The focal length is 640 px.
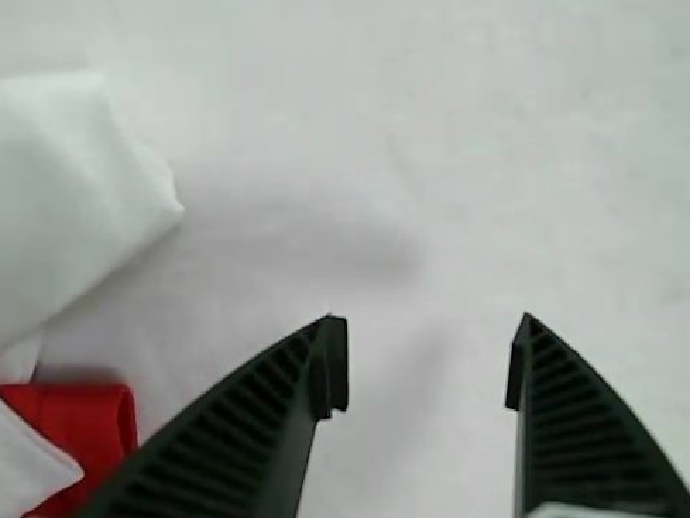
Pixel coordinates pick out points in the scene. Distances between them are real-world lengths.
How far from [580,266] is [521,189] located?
0.02m

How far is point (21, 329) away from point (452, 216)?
3.77 inches

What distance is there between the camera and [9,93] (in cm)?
11.8

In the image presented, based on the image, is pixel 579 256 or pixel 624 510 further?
pixel 579 256

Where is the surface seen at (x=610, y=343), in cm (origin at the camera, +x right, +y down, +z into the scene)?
(6.4, 2.1, 15.2)

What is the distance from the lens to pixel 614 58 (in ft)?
0.41

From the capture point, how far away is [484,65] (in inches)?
4.94

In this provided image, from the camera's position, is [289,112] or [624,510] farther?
[289,112]

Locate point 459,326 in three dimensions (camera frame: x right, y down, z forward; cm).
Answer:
(2.7, 1.6, 15.2)

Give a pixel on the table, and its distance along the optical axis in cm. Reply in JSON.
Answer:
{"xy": [491, 78], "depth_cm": 12.7}

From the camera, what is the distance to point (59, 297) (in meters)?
0.14

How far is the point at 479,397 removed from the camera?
161 millimetres

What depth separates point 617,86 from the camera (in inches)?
4.96

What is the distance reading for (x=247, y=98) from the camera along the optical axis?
0.428ft

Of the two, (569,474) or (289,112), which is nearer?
(569,474)

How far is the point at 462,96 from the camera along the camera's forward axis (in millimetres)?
128

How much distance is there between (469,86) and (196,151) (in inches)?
2.29

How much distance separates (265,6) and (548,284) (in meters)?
0.09
